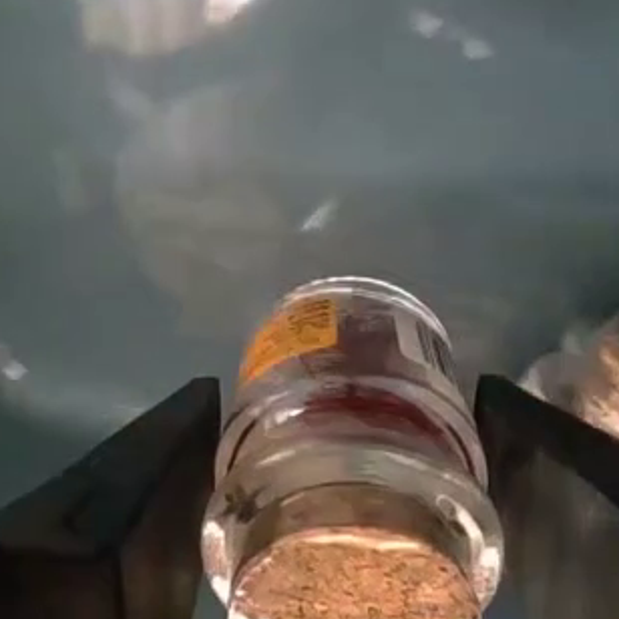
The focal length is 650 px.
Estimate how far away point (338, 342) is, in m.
0.093
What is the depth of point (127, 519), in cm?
6.2
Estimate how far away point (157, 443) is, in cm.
7.9
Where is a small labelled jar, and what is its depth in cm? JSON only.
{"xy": [352, 531], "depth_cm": 6.7}
